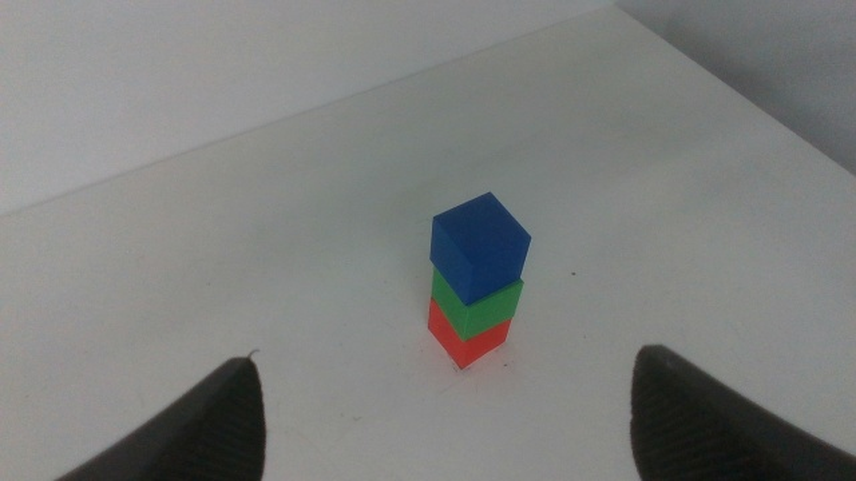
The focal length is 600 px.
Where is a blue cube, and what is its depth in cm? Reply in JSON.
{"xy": [479, 239], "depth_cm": 40.9}
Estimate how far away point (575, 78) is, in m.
0.780
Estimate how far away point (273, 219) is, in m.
0.614
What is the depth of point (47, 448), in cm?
46.4
